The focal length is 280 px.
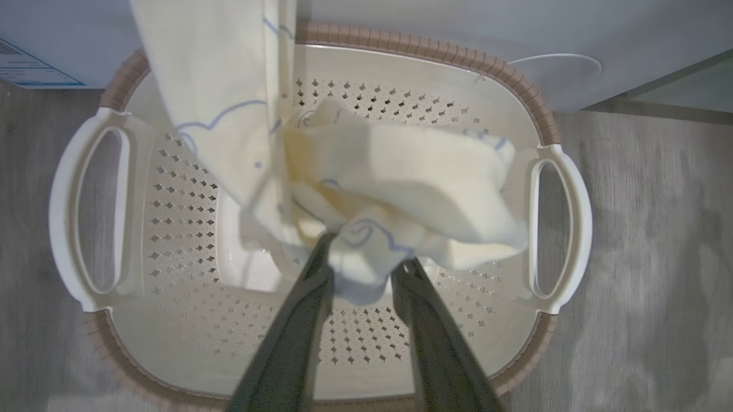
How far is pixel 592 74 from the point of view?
219mm

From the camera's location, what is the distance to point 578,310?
37.1 cm

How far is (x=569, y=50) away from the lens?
0.610 ft

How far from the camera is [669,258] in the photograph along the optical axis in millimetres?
410

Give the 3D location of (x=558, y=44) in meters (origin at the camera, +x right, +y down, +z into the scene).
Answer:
(0.130, -0.105, 0.181)

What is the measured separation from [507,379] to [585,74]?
9.35 inches

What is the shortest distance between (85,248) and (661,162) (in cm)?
79.0

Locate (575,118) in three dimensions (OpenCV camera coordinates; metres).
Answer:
(0.299, -0.117, 0.386)

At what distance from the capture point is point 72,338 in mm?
278

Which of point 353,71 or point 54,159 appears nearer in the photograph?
point 353,71

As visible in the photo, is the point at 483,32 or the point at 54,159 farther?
the point at 54,159

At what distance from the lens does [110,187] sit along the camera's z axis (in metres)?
0.297

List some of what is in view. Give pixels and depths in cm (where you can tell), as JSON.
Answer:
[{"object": "clothes", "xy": [401, 172]}, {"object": "basket", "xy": [424, 48], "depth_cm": 17.4}]

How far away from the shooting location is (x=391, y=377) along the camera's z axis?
7.75 inches

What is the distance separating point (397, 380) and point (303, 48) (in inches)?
9.17

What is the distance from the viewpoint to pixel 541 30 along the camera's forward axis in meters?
0.166

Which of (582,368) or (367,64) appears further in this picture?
(582,368)
